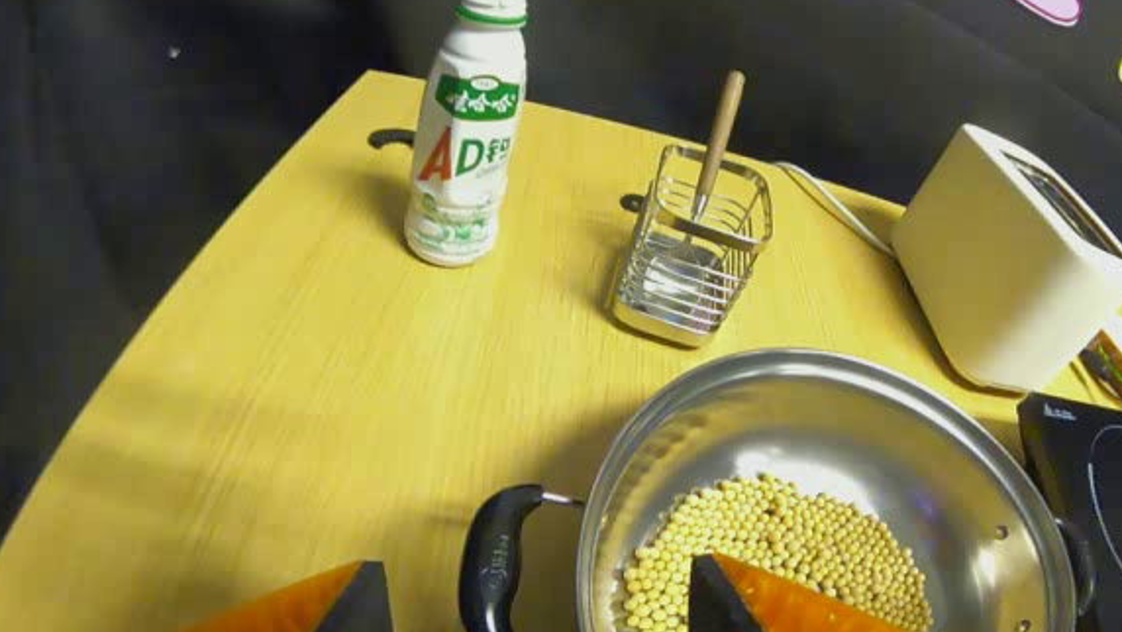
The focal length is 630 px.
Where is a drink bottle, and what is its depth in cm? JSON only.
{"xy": [467, 126], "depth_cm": 34.8}
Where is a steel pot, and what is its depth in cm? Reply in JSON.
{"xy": [834, 421], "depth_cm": 31.1}
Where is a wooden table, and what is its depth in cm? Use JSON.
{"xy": [305, 391], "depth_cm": 30.5}
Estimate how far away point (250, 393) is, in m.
0.294
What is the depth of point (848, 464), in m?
0.316
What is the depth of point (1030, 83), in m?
0.580
